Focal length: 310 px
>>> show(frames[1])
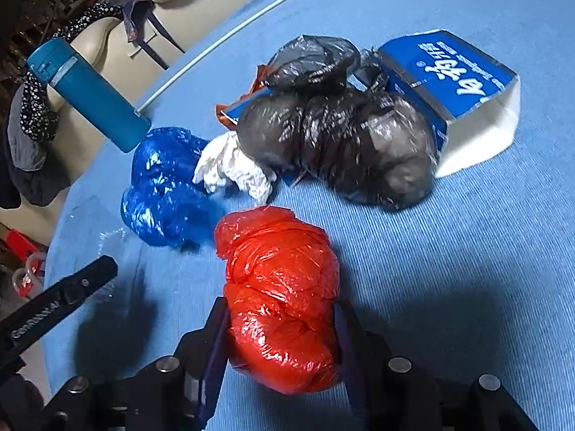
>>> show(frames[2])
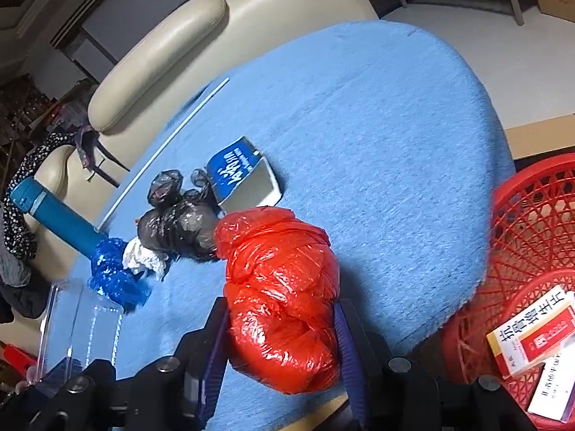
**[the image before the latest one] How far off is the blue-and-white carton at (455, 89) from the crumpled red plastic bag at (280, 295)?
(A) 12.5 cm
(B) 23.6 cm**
A

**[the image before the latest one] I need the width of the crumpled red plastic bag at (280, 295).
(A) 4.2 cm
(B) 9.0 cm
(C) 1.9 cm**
A

